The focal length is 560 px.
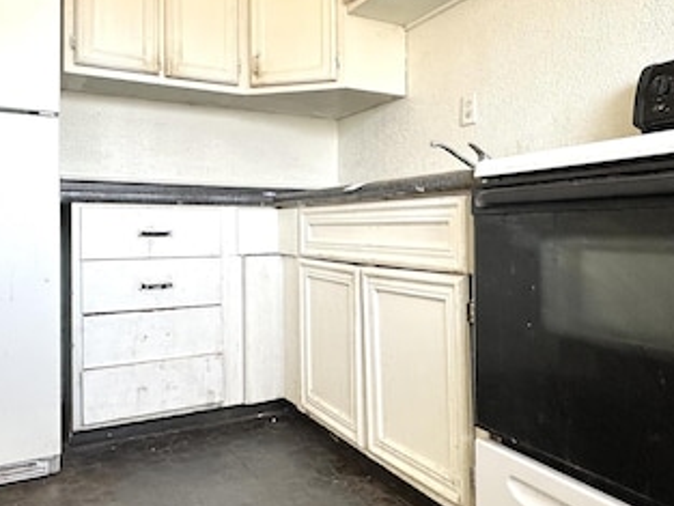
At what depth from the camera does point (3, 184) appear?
5.43 ft

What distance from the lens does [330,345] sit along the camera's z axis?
1908 millimetres

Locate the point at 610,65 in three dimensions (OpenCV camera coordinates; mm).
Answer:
(750, -517, 1498)

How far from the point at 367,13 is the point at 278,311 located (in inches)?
49.9

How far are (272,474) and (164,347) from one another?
625 mm

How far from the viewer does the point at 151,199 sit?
2018 mm

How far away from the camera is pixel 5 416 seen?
168cm

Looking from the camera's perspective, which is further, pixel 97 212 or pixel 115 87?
pixel 115 87

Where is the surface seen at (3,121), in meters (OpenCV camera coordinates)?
(-0.98, -0.39, 1.65)

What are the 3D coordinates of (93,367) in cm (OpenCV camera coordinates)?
(-82, 38, 193)

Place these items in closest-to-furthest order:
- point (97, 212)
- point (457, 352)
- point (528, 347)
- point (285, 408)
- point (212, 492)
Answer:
1. point (528, 347)
2. point (457, 352)
3. point (212, 492)
4. point (97, 212)
5. point (285, 408)

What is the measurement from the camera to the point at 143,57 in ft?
7.21

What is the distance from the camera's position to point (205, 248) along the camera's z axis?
214 centimetres

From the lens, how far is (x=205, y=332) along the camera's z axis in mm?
2134

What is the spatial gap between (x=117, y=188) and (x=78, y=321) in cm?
50

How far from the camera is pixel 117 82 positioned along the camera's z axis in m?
2.27

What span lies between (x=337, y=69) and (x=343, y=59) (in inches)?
2.1

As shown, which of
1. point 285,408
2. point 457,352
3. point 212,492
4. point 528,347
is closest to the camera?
point 528,347

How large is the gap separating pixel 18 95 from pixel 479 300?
4.78 ft

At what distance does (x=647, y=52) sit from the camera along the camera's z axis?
4.61 feet

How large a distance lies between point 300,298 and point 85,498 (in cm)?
91

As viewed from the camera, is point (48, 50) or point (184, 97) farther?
point (184, 97)

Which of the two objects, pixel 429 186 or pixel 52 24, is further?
pixel 52 24
